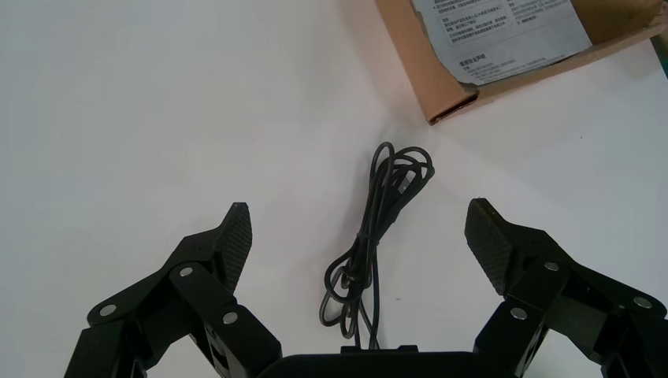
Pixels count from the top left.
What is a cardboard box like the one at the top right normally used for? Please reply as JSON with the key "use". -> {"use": "storing, packing or shipping items"}
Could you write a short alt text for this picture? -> A robot gripper hovers over a bundled cable on a pale surface, with an open box nearby.
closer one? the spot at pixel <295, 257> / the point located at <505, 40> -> the spot at pixel <295, 257>
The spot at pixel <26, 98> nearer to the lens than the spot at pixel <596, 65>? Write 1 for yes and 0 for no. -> 1
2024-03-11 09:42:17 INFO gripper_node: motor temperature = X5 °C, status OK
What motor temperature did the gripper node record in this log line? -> The log line records a motor temperature of X5 °C.
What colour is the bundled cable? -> Black
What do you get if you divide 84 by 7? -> 12
